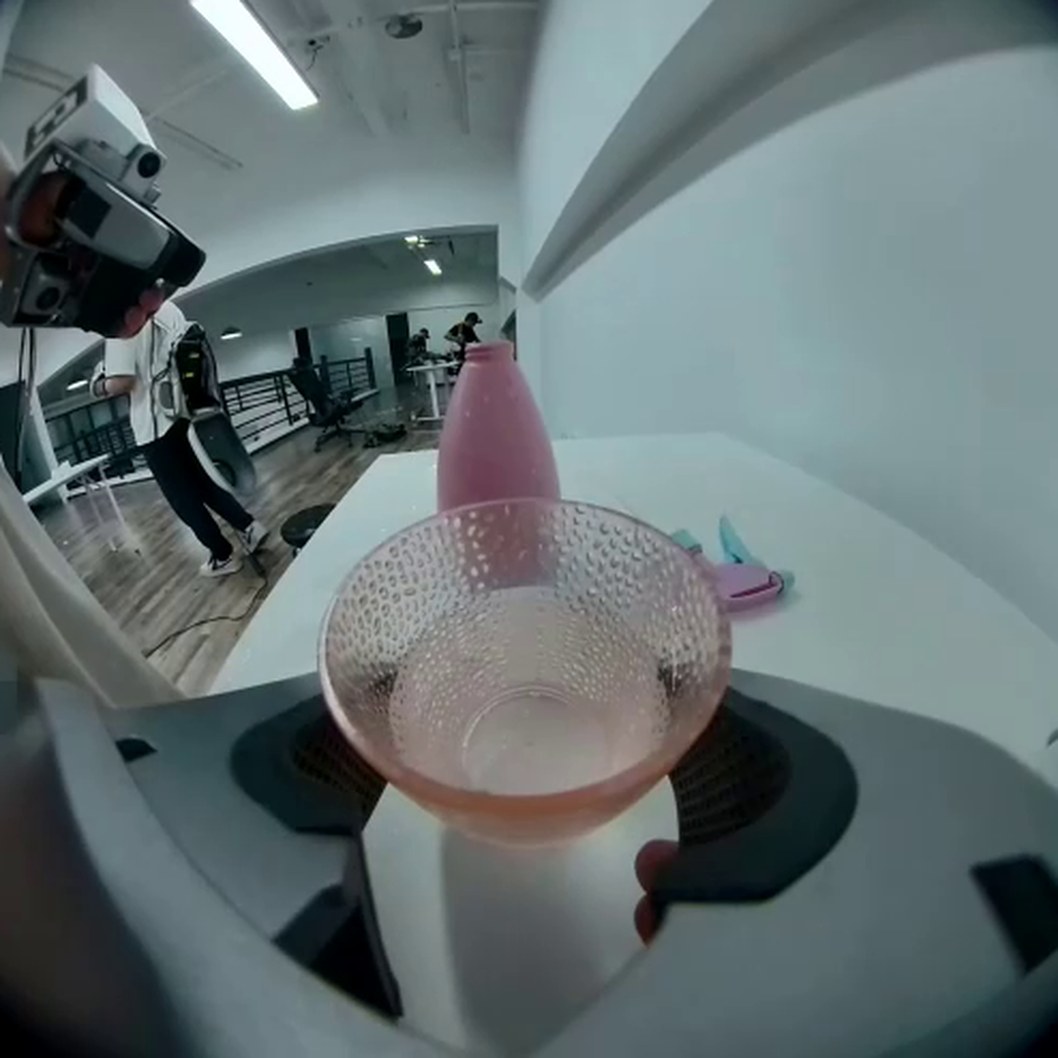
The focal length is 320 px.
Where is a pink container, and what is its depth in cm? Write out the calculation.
Position in the image: (495, 442)
Edge pixels: (445, 429), (540, 418)
Apparent size = sqrt((540 - 445)^2 + (429 - 418)^2) = 96 px
Physical size: about 5.5 cm
Depth = focal length * physical size / apparent size = 320 * 5.5 / 96 = 18.3 cm
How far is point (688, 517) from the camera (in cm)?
29.1
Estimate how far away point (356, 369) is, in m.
4.201
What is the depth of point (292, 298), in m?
3.650
